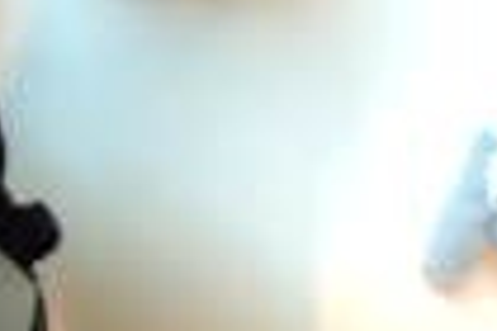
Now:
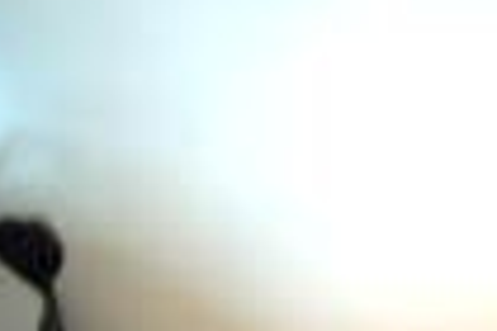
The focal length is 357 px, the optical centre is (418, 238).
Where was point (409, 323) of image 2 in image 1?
out of view
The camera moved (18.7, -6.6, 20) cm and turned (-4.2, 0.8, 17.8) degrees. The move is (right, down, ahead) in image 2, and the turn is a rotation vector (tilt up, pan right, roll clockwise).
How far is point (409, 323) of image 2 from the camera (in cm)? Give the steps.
Match in image 1: out of view, so can't triangulate
Depth: about 7.1 cm
